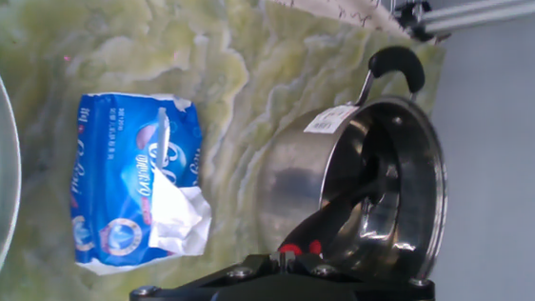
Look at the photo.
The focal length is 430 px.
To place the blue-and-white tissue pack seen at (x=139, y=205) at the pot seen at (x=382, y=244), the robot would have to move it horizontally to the right in the image.
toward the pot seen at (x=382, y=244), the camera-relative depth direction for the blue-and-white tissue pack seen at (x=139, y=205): farther
